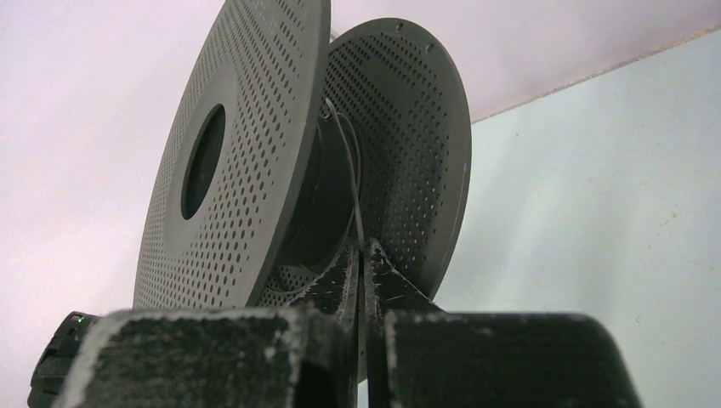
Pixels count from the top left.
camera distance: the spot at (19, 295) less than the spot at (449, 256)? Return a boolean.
false
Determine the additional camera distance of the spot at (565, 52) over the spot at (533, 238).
approximately 8.8 cm
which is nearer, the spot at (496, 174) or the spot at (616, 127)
the spot at (616, 127)
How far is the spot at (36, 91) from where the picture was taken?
approximately 55.0 cm
